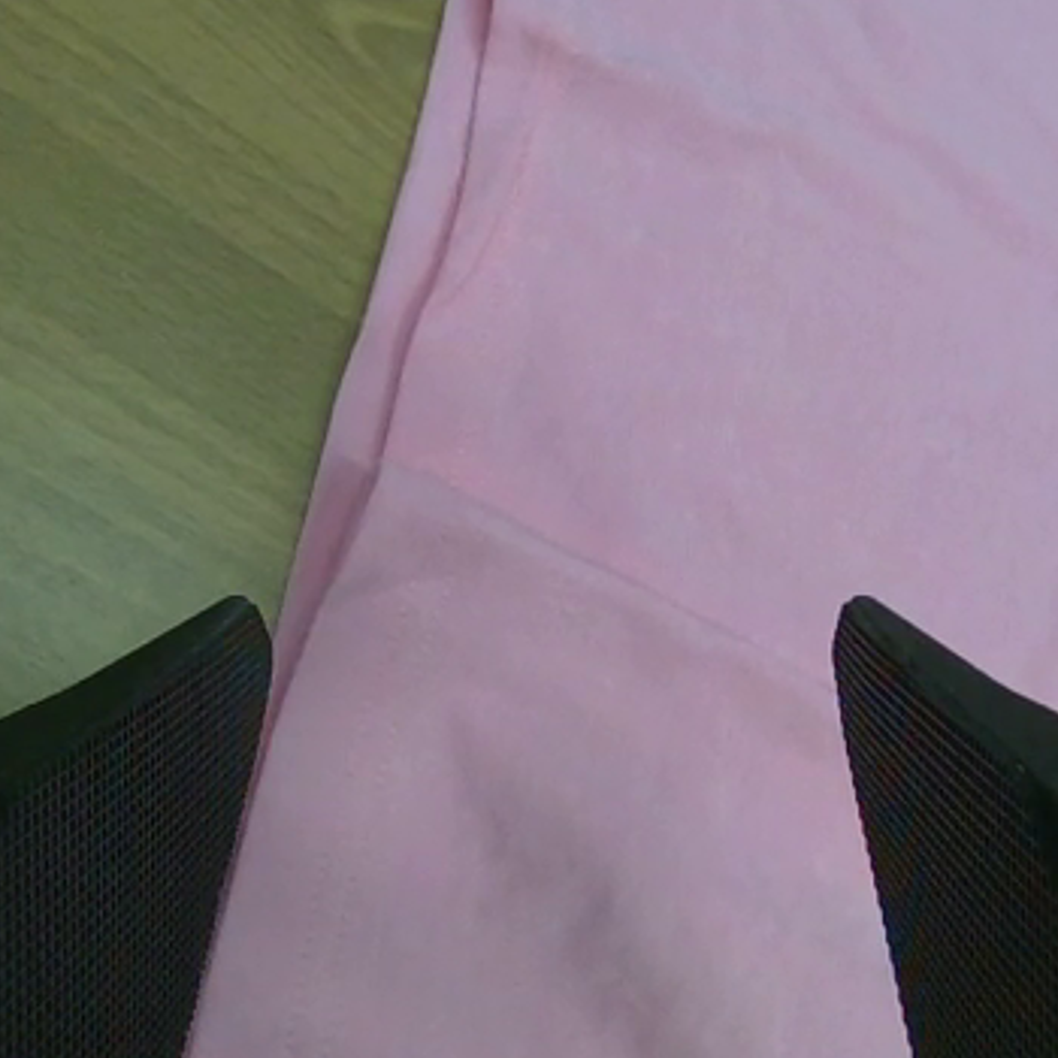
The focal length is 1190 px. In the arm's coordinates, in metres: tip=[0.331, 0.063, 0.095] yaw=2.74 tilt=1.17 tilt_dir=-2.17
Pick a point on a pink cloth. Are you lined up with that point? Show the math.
Pink cloth: pixel (878, 228)
Where the gripper would land if lowered straight down: (382, 674)
Gap right in the picture ≈ 0.118 m
Gap up in the picture ≈ 0.112 m
Picture right, in the arm's axes = (cos(yaw), sin(yaw)) = (cos(2.74), sin(2.74)) = (-0.920, 0.391)
Picture up, in the arm's axes = (-sin(yaw), cos(yaw)) = (-0.391, -0.920)
Move = gap right * picture right + gap up * picture up = 0.118 * (-0.920, 0.391) + 0.112 * (-0.391, -0.920) = (-0.152, -0.057) m
Target = tip + move = (0.331, 0.063) + (-0.152, -0.057) = (0.179, 0.006) m
Distance to move = sqrt((-0.152)^2 + (-0.057)^2) = 0.162 m
Lined up (within 0.02 m)? 0.162 >= 0.02, so no
